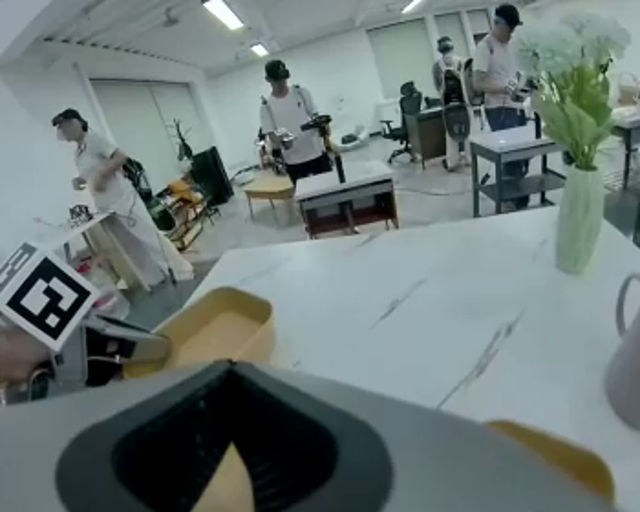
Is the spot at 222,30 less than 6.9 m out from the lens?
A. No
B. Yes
B. Yes
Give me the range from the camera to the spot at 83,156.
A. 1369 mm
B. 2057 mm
A. 1369 mm
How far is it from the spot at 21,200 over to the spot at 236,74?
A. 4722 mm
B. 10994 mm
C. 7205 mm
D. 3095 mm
A. 4722 mm
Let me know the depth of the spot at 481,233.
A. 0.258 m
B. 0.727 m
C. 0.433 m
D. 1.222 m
C. 0.433 m
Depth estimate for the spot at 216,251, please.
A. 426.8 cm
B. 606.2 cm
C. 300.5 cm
C. 300.5 cm
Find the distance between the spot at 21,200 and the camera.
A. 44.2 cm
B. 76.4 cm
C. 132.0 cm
C. 132.0 cm
